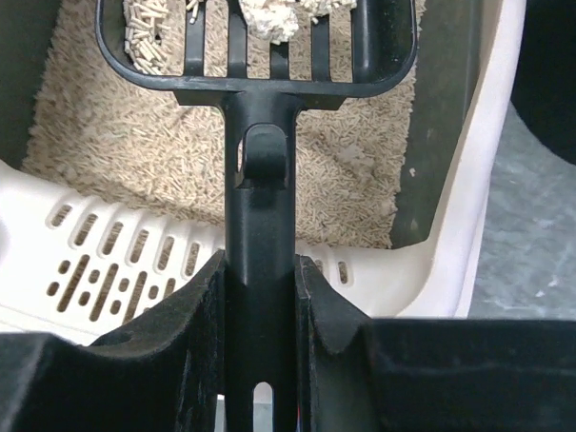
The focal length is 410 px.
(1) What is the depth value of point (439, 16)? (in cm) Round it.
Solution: 28
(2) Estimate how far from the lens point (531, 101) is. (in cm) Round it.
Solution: 31
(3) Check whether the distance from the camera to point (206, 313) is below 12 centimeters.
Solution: yes
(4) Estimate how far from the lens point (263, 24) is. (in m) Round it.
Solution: 0.15
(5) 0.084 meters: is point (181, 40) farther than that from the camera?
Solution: yes
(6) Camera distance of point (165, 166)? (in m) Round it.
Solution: 0.24
